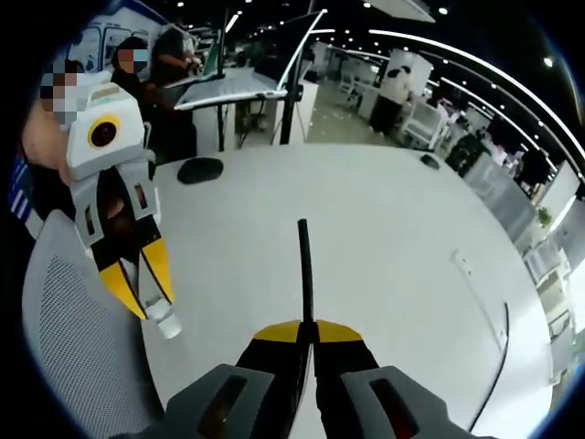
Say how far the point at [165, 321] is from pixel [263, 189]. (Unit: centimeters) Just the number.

29.5

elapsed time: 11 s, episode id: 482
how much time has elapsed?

11 seconds have elapsed.

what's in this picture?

a wide-angle view over a pale table in a busy office, with one gripper at the bottom holding something thin and black and another gripper on the left holding a small whitish object.

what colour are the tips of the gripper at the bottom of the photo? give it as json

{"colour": "yellow and black"}

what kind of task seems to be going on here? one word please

manipulation

